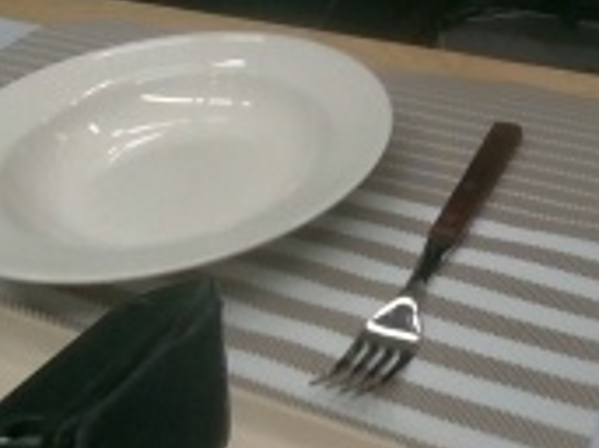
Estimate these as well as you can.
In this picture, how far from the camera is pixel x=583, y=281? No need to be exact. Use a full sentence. Pixel x=583, y=281 has a depth from the camera of 30 cm.
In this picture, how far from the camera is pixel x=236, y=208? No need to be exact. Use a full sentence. Pixel x=236, y=208 has a depth from the camera of 37 cm.
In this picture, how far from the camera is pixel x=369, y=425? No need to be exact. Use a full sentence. Pixel x=369, y=425 has a depth from the camera of 26 cm.
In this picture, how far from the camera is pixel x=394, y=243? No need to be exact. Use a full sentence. Pixel x=394, y=243 has a depth from the camera of 34 cm.
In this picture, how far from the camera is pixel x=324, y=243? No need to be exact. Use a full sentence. Pixel x=324, y=243 has a depth from the camera of 35 cm.
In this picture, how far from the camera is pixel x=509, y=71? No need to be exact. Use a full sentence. Pixel x=509, y=71 has a depth from the camera of 50 cm.
